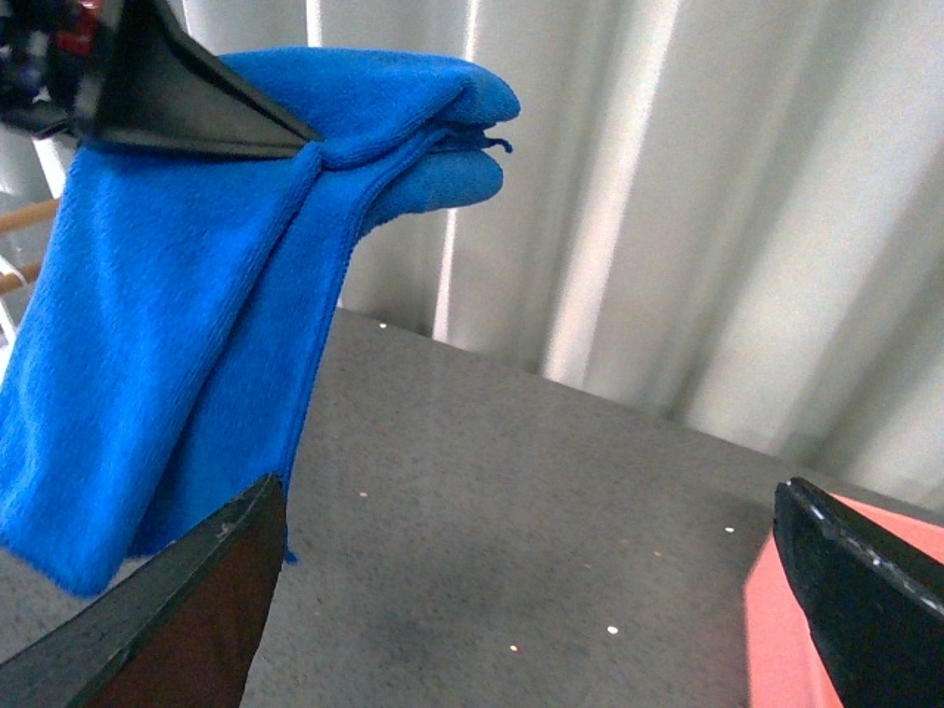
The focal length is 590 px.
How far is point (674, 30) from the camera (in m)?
0.426
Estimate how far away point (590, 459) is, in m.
0.567
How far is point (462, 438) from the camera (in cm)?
56.9
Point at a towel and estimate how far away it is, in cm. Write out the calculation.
Pixel: (155, 391)
Opposite edges: (66, 183), (319, 360)
Apparent size = √((319 − 66)² + (360 − 183)²) = 309 px
Actual size ≈ 10.8 cm
Distance = focal length × actual size ÷ apparent size = 590 × 10.8 ÷ 309 = 20.6 cm
